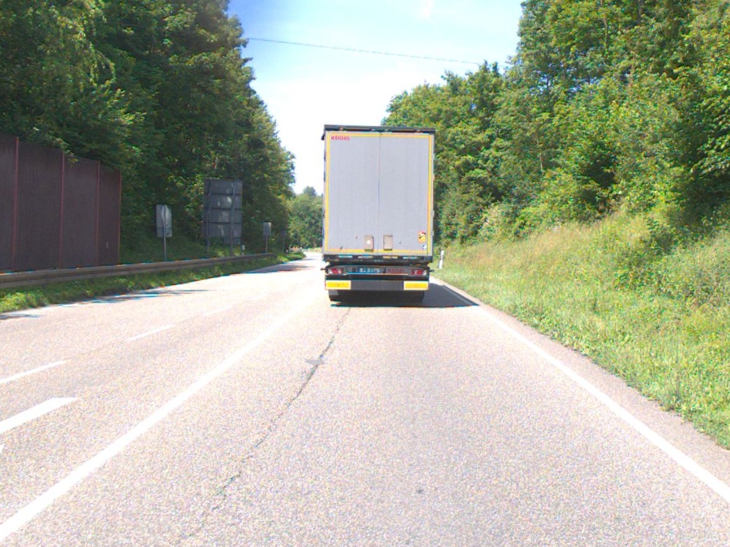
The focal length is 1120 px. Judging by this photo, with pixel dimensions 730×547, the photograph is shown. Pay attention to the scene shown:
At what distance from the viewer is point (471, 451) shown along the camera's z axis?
8.13m

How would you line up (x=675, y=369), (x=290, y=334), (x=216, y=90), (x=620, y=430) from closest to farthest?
1. (x=620, y=430)
2. (x=675, y=369)
3. (x=290, y=334)
4. (x=216, y=90)

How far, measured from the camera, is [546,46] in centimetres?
6210

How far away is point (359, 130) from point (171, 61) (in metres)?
29.3

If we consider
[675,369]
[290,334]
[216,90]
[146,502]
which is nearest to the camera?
[146,502]

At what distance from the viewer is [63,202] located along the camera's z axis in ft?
118

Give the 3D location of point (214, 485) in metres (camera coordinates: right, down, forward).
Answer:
(-0.92, 1.24, 6.99)

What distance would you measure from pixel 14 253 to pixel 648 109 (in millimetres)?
19600

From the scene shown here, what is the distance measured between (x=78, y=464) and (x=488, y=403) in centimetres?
408

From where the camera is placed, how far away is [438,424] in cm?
913

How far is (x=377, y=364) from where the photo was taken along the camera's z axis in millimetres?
13577

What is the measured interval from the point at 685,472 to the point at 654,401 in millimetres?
3290

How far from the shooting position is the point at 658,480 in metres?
7.10

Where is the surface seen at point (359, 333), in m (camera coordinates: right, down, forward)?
(-0.09, 0.92, 18.01)

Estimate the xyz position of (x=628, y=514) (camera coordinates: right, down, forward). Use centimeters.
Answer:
(147, 128, 622)

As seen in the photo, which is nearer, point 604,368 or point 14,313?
point 604,368

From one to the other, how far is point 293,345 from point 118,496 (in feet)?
30.4

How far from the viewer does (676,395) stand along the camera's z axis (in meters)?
10.4

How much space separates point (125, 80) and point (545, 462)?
41.0m

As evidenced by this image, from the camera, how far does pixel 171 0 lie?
53.4m

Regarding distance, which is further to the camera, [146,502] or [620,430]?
[620,430]

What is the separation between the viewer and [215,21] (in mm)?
56279

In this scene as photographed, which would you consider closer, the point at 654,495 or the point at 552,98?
the point at 654,495
